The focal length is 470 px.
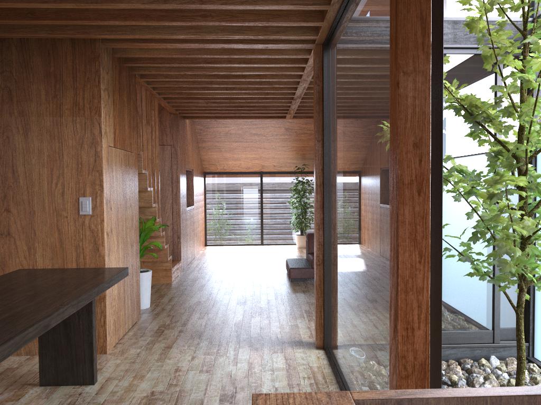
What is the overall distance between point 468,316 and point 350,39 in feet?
7.66

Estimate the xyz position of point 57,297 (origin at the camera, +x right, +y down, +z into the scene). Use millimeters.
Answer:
(-1052, 443, 2238)

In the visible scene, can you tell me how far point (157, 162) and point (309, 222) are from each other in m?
4.31

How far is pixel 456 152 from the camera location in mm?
3579

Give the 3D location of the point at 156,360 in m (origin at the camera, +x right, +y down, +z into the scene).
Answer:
(-0.87, 1.11, 3.35)

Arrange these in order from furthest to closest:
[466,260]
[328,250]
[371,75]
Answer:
[328,250] → [466,260] → [371,75]

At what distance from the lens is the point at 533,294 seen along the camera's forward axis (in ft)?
11.8

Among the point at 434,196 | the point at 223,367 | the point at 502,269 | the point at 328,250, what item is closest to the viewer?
the point at 434,196

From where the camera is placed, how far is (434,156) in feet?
4.89

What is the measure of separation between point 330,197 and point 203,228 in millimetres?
6586

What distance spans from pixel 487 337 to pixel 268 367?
1749 millimetres

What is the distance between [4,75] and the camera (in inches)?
133

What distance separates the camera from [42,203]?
342 centimetres

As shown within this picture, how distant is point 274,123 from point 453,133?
16.9ft

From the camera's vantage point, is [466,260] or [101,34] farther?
[101,34]

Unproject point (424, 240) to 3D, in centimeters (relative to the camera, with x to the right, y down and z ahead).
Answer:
(45, 11, 144)

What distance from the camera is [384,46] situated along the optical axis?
6.16 ft

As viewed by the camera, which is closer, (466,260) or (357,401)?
(357,401)

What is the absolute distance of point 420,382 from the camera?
1.46 m

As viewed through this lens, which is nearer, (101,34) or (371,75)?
(371,75)

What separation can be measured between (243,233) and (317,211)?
6.45 metres

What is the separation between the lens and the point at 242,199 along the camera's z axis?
9853mm

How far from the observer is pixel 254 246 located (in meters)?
9.79
